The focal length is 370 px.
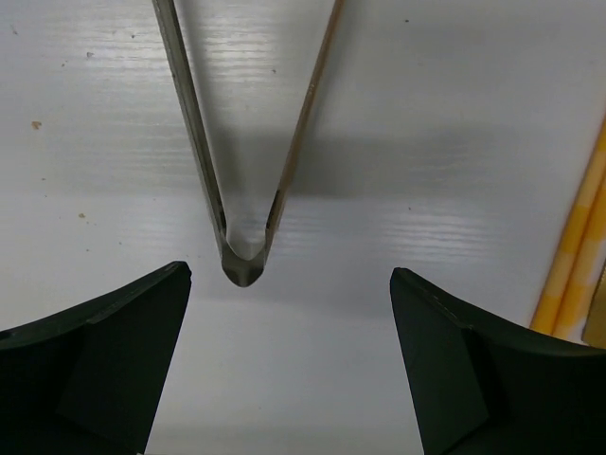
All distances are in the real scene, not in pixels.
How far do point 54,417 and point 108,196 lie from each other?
5.10 inches

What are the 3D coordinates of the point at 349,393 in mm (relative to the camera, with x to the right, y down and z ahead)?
(30, 104, 236)

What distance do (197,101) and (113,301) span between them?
97 mm

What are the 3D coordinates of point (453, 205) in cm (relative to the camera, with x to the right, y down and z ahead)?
(7.4, -1.3, 18.3)

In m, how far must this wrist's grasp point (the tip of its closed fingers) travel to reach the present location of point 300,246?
0.04

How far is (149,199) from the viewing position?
0.18 meters

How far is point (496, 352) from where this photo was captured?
0.07m

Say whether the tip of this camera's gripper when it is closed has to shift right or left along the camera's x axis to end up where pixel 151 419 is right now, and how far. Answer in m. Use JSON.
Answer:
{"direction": "left", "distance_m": 0.042}

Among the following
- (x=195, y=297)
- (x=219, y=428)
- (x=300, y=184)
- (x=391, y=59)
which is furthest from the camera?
(x=219, y=428)

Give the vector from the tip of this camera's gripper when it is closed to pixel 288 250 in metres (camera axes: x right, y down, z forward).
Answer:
(-0.002, -0.006, 0.044)

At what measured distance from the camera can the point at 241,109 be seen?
16.4cm

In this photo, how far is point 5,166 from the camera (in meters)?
0.17

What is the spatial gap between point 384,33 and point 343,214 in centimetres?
8.1

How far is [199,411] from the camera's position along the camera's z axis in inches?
9.60

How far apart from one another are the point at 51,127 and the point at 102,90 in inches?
1.22

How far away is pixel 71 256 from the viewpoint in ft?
0.64

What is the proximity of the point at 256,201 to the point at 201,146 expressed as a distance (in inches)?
1.42

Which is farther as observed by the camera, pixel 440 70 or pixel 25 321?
pixel 25 321

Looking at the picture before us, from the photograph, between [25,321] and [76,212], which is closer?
[76,212]

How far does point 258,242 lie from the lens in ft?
0.63

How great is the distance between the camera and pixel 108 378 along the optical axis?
0.09 m

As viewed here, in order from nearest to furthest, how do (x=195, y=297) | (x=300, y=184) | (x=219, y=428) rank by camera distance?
(x=300, y=184), (x=195, y=297), (x=219, y=428)

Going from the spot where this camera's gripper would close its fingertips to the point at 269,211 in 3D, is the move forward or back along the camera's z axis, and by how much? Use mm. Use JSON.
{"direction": "forward", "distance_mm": 35}

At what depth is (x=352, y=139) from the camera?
0.17 m

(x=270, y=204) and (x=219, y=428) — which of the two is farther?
(x=219, y=428)

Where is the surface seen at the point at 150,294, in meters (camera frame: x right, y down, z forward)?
(-0.048, 0.020, 0.116)

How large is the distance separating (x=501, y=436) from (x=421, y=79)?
13.7cm
